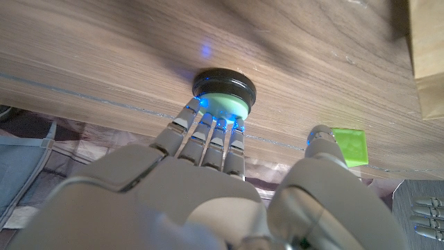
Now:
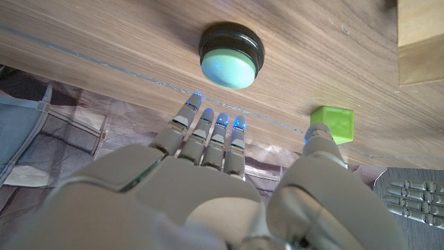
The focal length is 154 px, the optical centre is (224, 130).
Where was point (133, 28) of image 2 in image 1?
[131, 70]
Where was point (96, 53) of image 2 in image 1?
[96, 93]
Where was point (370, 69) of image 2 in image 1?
[380, 94]
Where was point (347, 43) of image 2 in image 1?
[353, 71]
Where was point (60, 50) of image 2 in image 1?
[62, 92]
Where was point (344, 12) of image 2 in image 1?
[348, 44]
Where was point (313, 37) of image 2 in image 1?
[316, 68]
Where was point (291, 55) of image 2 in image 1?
[294, 85]
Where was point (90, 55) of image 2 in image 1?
[91, 94]
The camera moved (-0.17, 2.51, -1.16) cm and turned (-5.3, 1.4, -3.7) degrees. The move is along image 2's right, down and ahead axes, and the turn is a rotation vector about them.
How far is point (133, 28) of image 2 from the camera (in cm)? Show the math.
In image 1: (131, 70)
Lens distortion: small, but non-square pixels can throw off triangulation
Depth by eye ≈ 19.8 cm
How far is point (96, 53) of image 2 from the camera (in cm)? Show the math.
In image 1: (96, 93)
Lens distortion: small, but non-square pixels can throw off triangulation
Depth by eye ≈ 27.5 cm
